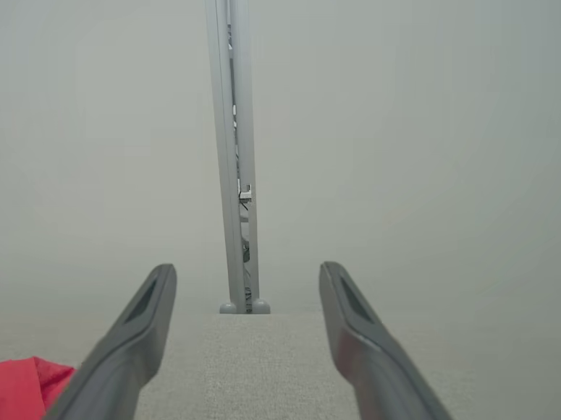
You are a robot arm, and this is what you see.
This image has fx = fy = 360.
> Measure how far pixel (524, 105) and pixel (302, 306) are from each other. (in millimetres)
Approximately 552 mm.
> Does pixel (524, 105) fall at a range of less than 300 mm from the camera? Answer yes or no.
No.
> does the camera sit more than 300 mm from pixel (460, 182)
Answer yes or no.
Yes.
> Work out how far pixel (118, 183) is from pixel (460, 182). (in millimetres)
Approximately 668 mm.
